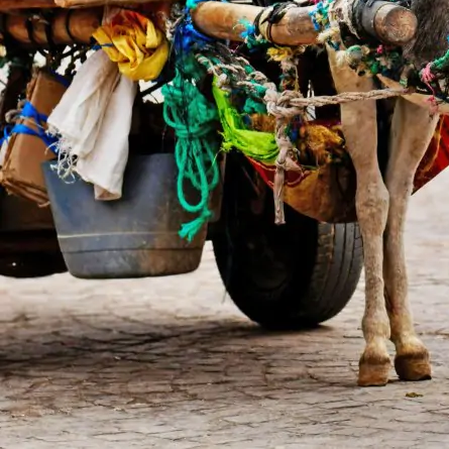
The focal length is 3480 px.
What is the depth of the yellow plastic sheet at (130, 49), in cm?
1094.5
